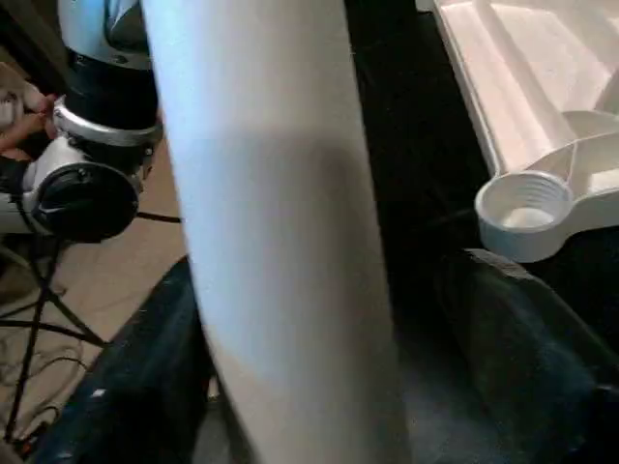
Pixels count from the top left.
> Estimate the true distance between the spot at pixel (338, 337) and the tube at (281, 242).
I'd say 20 mm.
> Need depth of the tube at (281, 242) from the camera.
66 mm, roughly.
> For this image, determine the depth of the spot at pixel (338, 337).
About 68 mm from the camera.
> Guess how far the spot at pixel (205, 45) is from the lens.
64 mm, roughly.
> What's the camera depth reading for the spot at pixel (328, 325)?
Its depth is about 68 mm.
> Measure how far the spot at pixel (253, 260) and the spot at pixel (329, 311) are from each other.
Looks like 16 mm.
> What distance is the spot at pixel (282, 371) from the camera at?
Looks like 67 mm.
> Has the spot at pixel (329, 311) got more than 40 mm of space between it and the camera? Answer yes or no.
Yes
